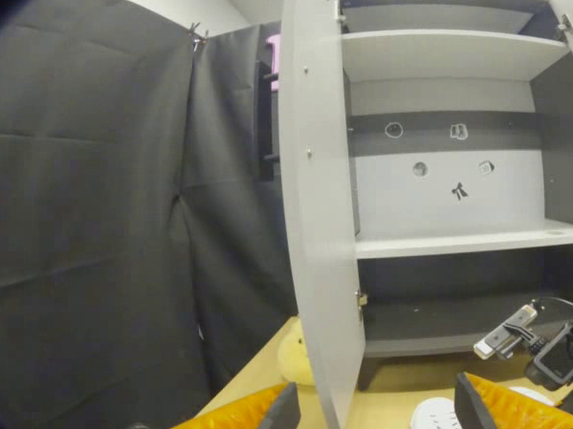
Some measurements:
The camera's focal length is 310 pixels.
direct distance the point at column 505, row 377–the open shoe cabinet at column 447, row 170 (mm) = 596
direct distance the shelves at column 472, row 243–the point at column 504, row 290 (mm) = 350
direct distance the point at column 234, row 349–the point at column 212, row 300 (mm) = 257
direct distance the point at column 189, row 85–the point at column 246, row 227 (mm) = 768
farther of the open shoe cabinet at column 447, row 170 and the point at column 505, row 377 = open shoe cabinet at column 447, row 170
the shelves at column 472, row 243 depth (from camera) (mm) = 447
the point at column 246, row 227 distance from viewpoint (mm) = 1123
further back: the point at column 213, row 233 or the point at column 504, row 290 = point at column 213, row 233
